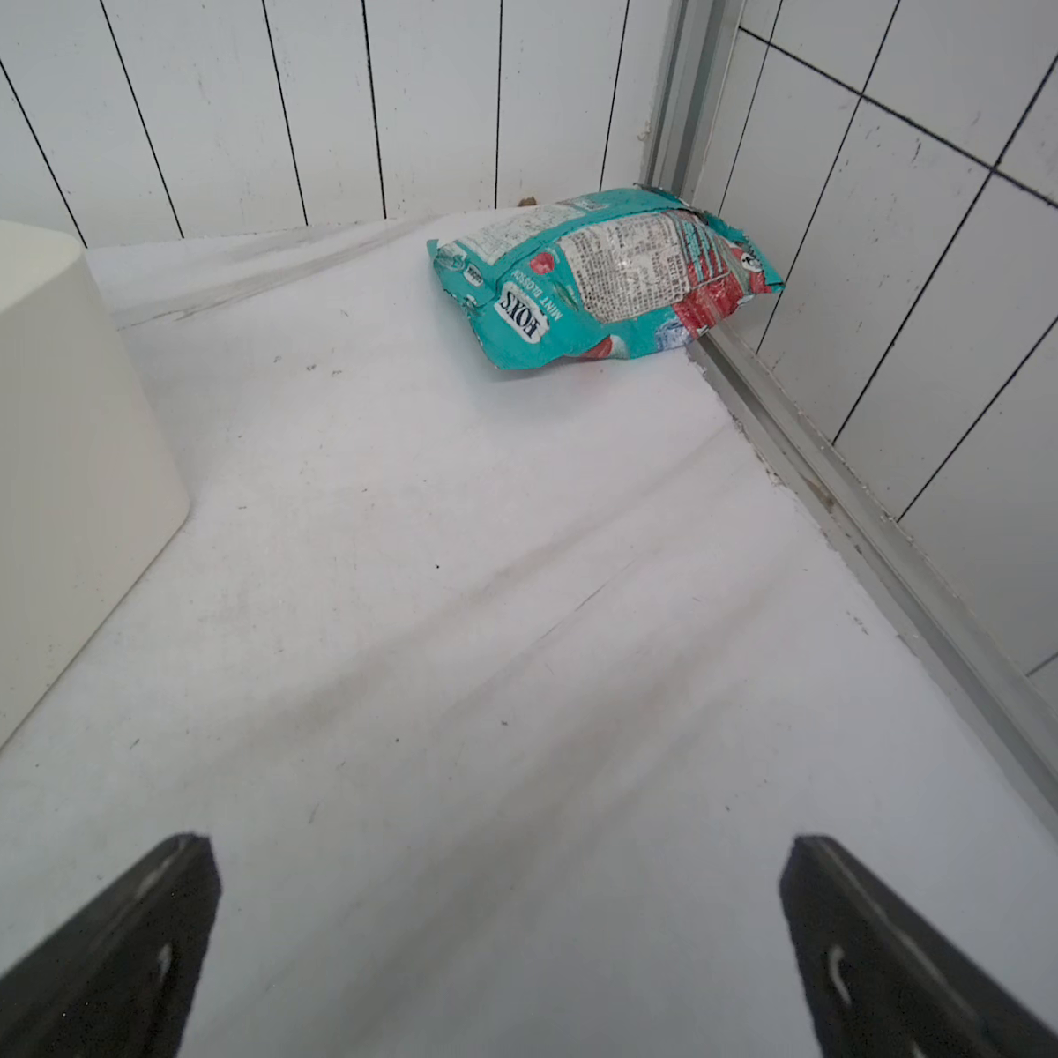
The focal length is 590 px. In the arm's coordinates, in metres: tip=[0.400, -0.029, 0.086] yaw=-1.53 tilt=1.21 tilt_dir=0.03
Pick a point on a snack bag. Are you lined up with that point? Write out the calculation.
Snack bag: pixel (608, 273)
Spot straight below the gripper: (497, 956)
Gap right in the picture ≈ 0.048 m
Gap up in the picture ≈ 0.251 m
Picture right, in the arm's axes = (cos(yaw), sin(yaw)) = (cos(-1.53), sin(-1.53)) = (0.041, -0.999)
Picture up, in the arm's axes = (-sin(yaw), cos(yaw)) = (0.999, 0.041)
Move = gap right × picture right + gap up × picture up = 0.048 × (0.041, -0.999) + 0.251 × (0.999, 0.041) = (0.253, -0.038) m
New position = tip + move = (0.400, -0.029) + (0.253, -0.038) = (0.653, -0.067) m
Distance to move = √(0.253² + (-0.038)²) = 0.256 m
Lined up (within 0.02 m)? 0.256 ≥ 0.02, so no
